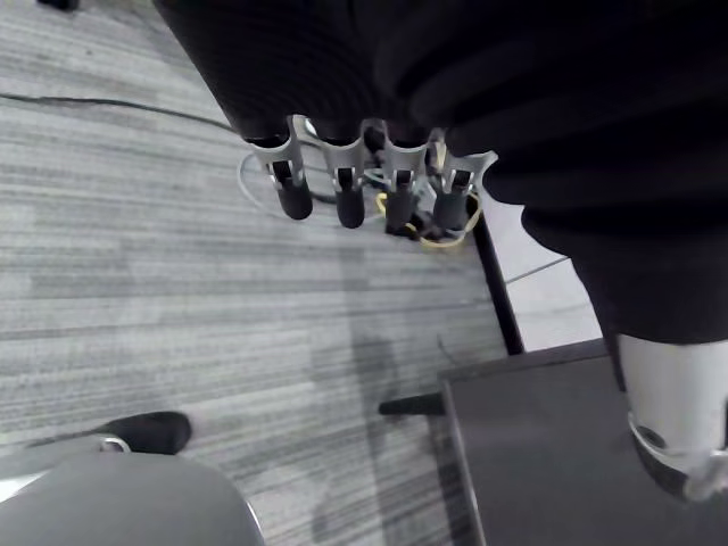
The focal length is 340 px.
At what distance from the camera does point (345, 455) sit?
0.642 metres

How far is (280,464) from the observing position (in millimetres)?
583

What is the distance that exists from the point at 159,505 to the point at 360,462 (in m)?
0.556

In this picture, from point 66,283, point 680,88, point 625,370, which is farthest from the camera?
point 66,283

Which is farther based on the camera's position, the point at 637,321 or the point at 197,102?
the point at 197,102

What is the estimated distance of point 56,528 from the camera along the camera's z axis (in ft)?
0.406

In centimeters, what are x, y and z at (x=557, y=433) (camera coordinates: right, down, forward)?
(21.1, 17.2, 39.8)

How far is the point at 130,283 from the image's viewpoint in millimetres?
560

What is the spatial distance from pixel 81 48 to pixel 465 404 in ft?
2.993

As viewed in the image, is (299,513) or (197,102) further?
(197,102)

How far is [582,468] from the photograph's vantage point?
14.86 inches

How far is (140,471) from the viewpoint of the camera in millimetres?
186

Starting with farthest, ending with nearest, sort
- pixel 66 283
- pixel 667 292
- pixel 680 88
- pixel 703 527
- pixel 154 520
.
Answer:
pixel 66 283 → pixel 703 527 → pixel 154 520 → pixel 667 292 → pixel 680 88

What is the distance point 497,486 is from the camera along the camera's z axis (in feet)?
1.430

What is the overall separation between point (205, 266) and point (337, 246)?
0.907ft

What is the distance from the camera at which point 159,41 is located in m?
0.718

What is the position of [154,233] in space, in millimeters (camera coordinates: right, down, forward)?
(-381, -87, 600)

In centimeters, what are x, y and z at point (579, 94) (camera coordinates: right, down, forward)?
(2.9, -2.7, 4.9)

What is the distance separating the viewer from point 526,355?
1.423ft

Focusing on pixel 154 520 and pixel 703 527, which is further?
pixel 703 527

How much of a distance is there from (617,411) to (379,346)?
0.459 m

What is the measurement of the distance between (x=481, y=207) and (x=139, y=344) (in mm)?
915

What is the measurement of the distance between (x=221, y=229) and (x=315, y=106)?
2.111 feet
